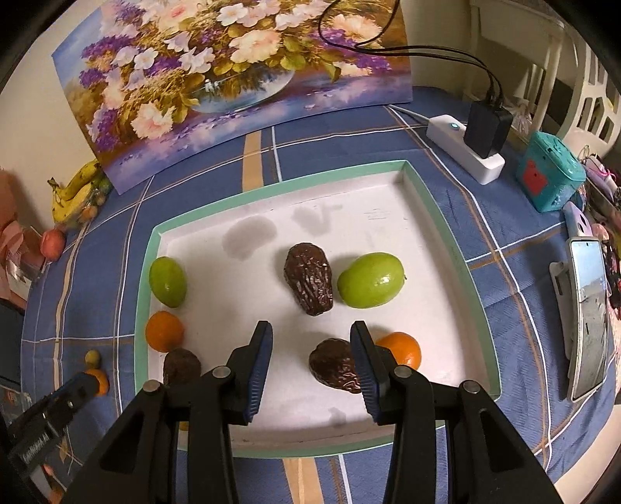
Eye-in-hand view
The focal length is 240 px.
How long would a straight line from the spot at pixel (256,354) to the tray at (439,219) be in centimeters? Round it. I'd say 18 cm.
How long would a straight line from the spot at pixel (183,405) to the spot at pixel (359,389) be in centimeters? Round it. I'd say 11 cm.
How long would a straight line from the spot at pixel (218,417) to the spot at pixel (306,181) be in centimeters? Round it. I'd say 21 cm.
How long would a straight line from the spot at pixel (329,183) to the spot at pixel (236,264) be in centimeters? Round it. I'd say 12 cm.
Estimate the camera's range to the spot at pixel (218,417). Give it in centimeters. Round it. Estimated at 6 cm.
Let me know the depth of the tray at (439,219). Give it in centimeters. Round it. The depth is 18 cm.
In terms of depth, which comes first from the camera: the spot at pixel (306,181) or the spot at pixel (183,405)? The spot at pixel (183,405) is closest.
